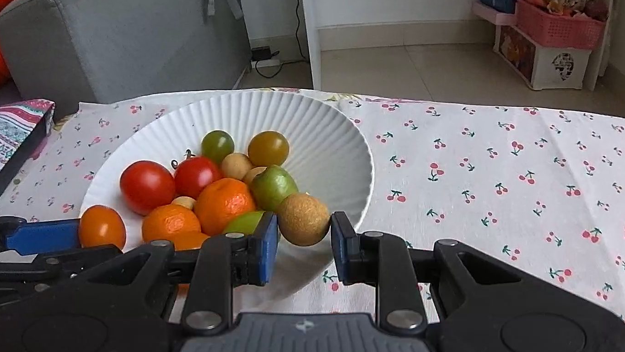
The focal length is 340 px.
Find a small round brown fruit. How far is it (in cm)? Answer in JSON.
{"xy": [302, 215], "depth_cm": 13.7}
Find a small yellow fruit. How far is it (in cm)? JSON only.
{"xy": [236, 165], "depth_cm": 24.8}
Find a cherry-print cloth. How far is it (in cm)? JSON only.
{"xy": [561, 194], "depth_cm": 21.4}
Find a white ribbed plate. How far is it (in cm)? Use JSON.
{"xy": [330, 159], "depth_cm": 24.0}
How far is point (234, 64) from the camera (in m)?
1.02
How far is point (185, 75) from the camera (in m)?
0.69
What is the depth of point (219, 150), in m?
0.26
